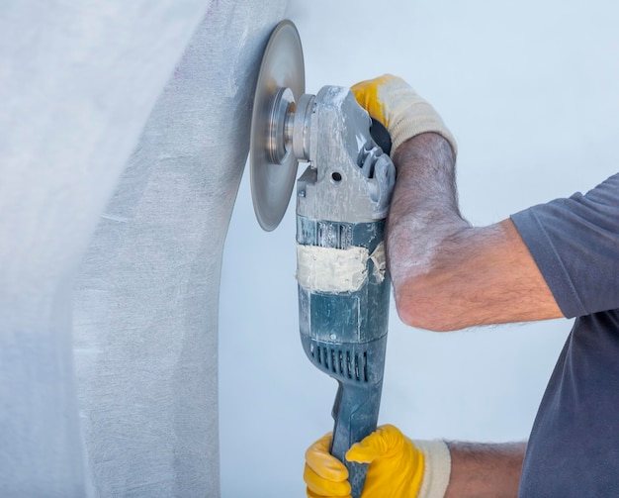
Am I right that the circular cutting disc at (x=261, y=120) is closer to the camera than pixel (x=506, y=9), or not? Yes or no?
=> Yes.
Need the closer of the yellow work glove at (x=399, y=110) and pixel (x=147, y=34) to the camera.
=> It looks like pixel (x=147, y=34) is nearer.
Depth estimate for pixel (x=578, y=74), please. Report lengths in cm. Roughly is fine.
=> Somewhere near 158 cm.
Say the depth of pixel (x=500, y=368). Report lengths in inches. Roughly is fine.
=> About 68 in.
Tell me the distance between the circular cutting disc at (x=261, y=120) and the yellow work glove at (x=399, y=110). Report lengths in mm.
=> It comes to 159 mm.
